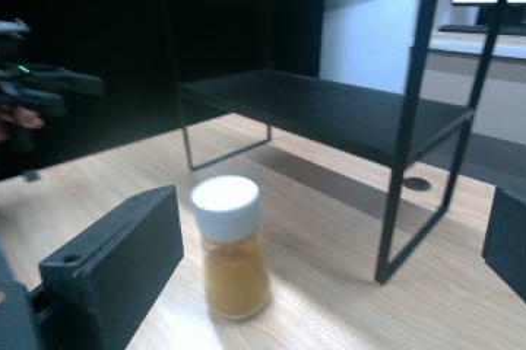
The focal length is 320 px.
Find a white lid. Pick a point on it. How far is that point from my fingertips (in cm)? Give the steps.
Where the fingertips would meet: at (328, 193), depth ~ 11.2 cm
White lid: at (225, 210), depth ~ 29.1 cm
Ahead = object depth - fingertip depth = 29.1 - 11.2 = 17.9 cm
Right of the fingertips ~ -8.0 cm
Down from the fingertips ~ 2.6 cm
Distance = sqrt(ahead**2 + right**2 + down**2) = sqrt(17.9**2 + (-8.0)**2 + 2.6**2) = 19.8 cm
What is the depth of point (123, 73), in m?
0.91
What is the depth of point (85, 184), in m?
0.64
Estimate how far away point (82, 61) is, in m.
0.82
